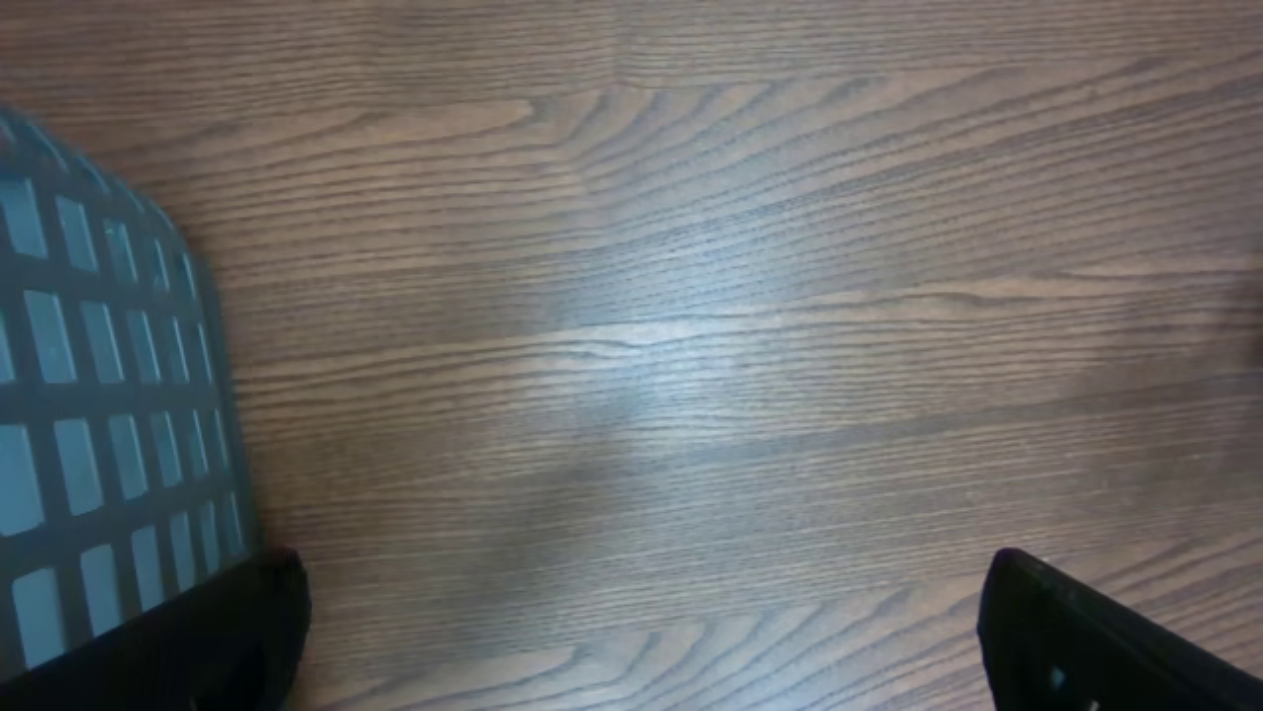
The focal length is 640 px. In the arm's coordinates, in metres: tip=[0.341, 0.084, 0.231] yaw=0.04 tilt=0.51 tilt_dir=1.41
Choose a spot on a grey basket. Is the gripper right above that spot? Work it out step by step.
Grey basket: at (129, 522)
Going straight down, the gripper lands at: (580, 444)
Error right in the image ≈ -0.143 m
Error up in the image ≈ -0.013 m
Image right, in the arm's axes = (cos(yaw), sin(yaw)) = (cos(0.04), sin(0.04)) = (0.999, 0.040)
Image up, in the arm's axes = (-sin(yaw), cos(yaw)) = (-0.040, 0.999)
Move = error right · image right + error up · image up = -0.143 · (0.999, 0.040) + (-0.013) · (-0.040, 0.999) = (-0.142, -0.019) m
Target = tip + move = (0.341, 0.084) + (-0.142, -0.019) = (0.199, 0.065) m
Length of the move = √((-0.142)² + (-0.019)²) = 0.143 m
Lined up (within 0.02 m)? 0.143 ≥ 0.02, so no
